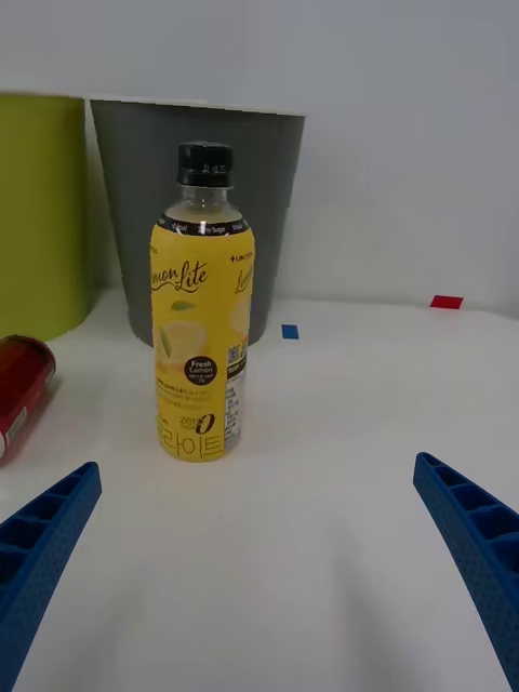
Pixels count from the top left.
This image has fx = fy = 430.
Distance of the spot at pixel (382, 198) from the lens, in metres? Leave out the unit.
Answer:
0.535
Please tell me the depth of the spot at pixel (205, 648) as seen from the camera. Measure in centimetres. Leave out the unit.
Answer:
20.1
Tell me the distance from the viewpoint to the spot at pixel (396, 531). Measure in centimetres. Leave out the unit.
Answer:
26.9
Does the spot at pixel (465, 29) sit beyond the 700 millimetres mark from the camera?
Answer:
No.
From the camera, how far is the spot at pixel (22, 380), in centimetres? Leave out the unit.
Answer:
30.7
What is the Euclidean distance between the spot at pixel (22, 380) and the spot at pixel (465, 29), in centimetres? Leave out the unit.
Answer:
54.8
